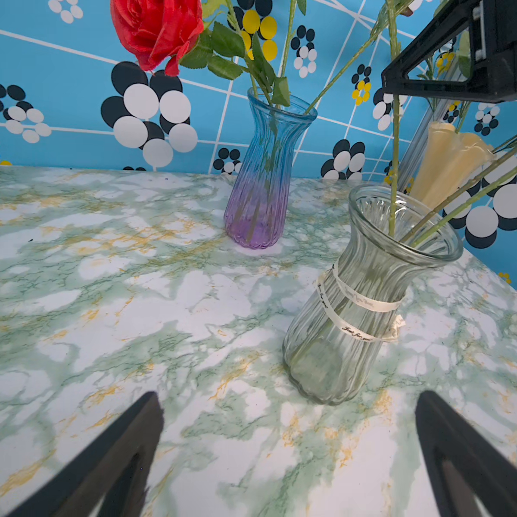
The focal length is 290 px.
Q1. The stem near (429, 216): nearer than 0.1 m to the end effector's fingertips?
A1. nope

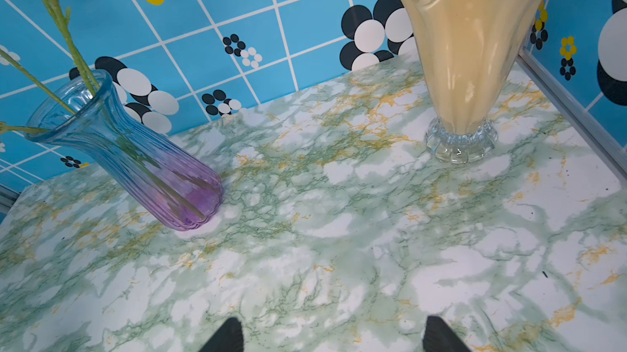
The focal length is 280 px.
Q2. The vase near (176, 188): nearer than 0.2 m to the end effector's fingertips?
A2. nope

